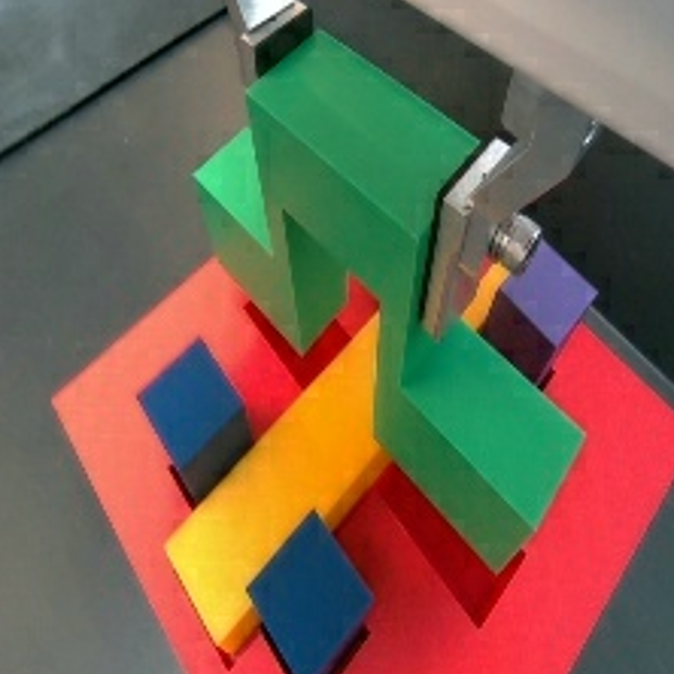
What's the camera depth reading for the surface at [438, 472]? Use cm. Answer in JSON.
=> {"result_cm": 17}
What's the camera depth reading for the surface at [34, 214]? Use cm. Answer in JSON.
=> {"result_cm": 35}
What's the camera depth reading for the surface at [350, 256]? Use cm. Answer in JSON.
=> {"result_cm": 14}
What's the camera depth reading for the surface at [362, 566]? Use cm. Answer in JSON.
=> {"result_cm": 21}
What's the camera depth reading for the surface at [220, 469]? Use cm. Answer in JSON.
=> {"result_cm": 20}
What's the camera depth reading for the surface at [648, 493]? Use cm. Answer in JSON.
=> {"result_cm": 22}
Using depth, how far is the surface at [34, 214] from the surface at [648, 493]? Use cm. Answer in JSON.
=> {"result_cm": 42}
